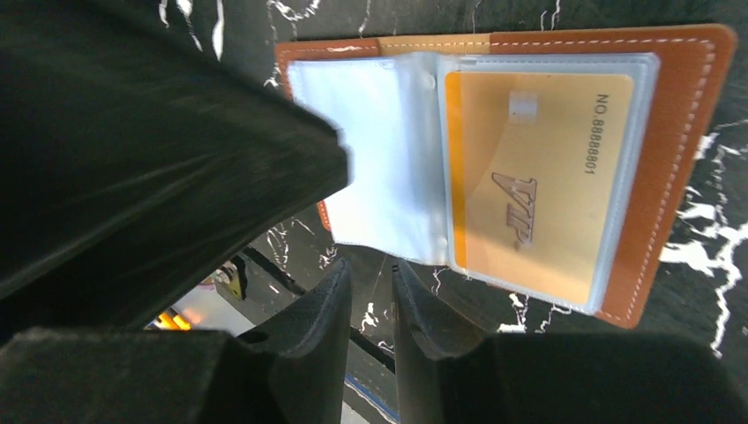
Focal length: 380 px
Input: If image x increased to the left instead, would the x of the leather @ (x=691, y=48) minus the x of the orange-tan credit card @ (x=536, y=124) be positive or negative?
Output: negative
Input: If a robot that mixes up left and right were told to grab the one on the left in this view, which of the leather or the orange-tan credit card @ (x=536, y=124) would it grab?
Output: the leather
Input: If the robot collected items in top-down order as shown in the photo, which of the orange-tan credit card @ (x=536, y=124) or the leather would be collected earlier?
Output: the leather
